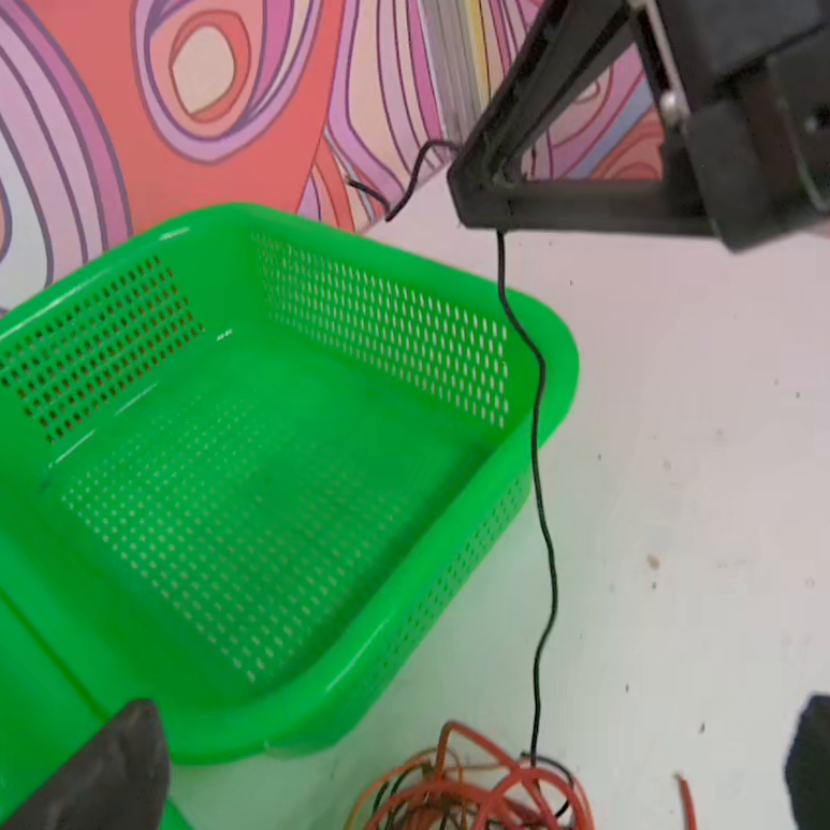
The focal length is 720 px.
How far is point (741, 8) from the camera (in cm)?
9.9
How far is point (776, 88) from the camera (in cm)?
9.7
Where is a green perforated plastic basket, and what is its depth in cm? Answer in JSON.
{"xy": [217, 449], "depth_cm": 49.5}
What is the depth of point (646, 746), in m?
0.319
